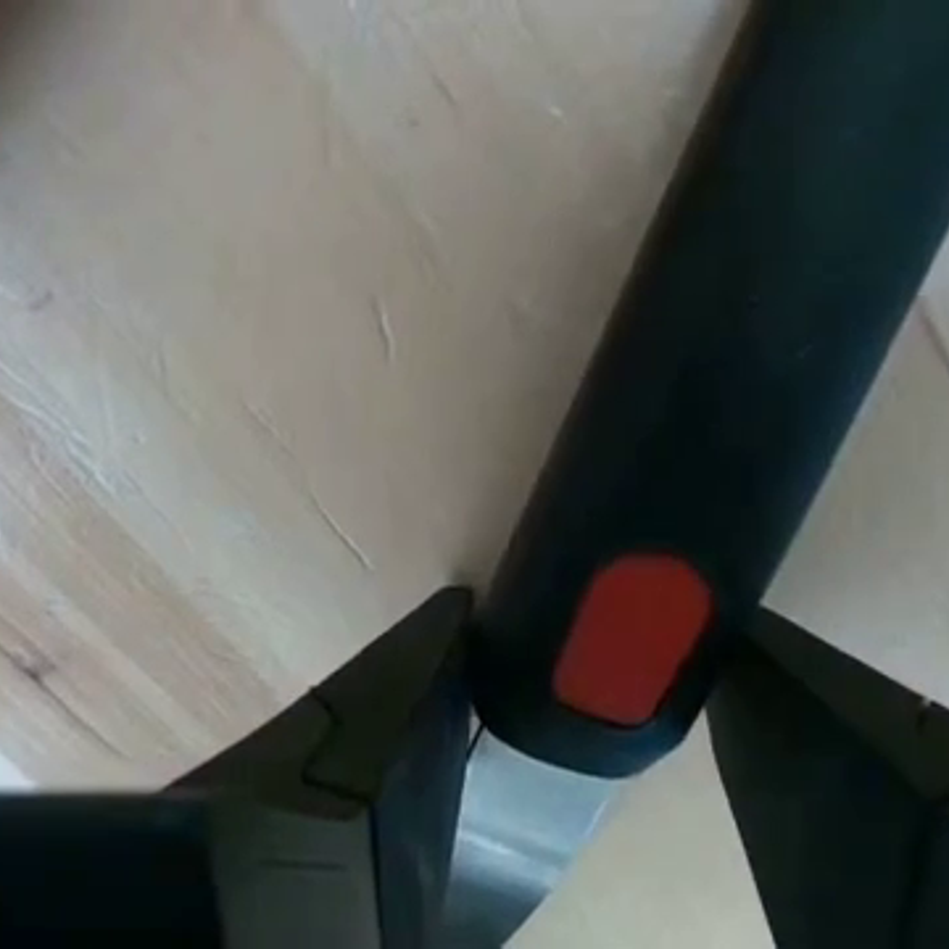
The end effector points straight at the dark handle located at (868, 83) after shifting 1.9 cm to the right and 6.1 cm up.
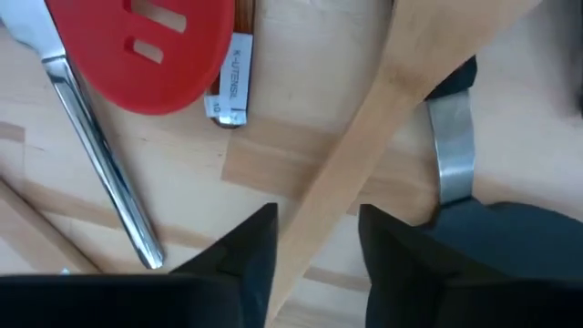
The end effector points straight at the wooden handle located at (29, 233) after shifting 14.9 cm to the left and 3.3 cm down.
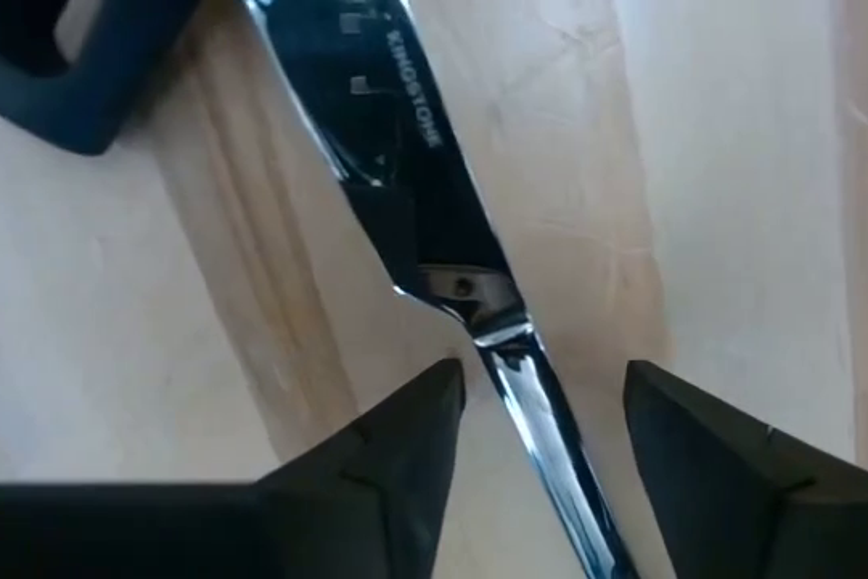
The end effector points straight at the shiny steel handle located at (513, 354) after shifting 0.7 cm to the left and 0.7 cm up.
